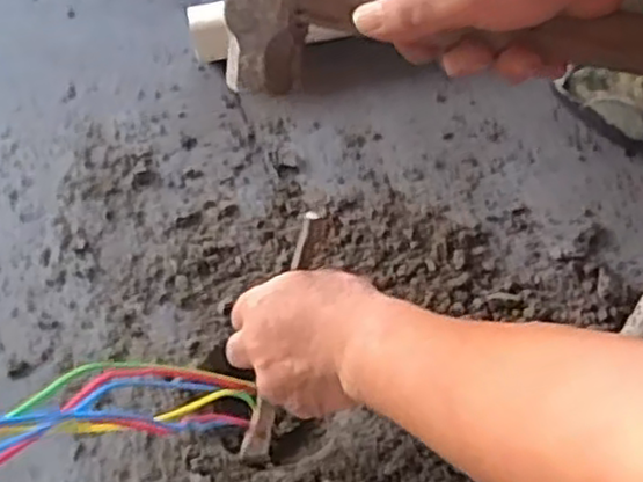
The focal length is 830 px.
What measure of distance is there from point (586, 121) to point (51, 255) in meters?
0.469

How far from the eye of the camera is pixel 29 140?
76.8cm

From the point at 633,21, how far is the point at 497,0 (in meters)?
0.078

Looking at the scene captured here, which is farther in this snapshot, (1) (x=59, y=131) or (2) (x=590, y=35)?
(1) (x=59, y=131)

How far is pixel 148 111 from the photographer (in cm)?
77.1

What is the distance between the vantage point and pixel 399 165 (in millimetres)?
729

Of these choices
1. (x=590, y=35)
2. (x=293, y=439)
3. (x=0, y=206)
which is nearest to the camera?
(x=590, y=35)

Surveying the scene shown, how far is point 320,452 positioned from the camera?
2.143 ft

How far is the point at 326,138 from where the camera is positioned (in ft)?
2.422

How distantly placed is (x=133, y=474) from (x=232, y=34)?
36.2 centimetres

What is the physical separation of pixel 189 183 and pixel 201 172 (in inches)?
0.57

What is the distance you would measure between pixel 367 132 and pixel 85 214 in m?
0.255

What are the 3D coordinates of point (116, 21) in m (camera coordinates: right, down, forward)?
(-0.197, -0.214, 0.813)

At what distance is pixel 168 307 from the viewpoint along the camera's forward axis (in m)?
0.699

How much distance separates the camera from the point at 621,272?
66.7 centimetres

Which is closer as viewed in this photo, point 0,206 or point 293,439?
point 293,439

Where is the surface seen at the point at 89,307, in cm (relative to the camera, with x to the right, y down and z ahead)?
(-18.7, 5.3, 70.4)

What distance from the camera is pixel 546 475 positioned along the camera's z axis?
12.01 inches

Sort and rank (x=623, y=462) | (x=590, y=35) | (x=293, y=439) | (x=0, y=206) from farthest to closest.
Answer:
(x=0, y=206) → (x=293, y=439) → (x=590, y=35) → (x=623, y=462)

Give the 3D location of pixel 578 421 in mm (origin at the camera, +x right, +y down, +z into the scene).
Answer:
(93, 65, 298)

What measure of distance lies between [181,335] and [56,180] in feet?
0.612

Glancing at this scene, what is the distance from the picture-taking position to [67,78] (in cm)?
78.9

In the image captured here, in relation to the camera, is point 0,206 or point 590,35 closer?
point 590,35
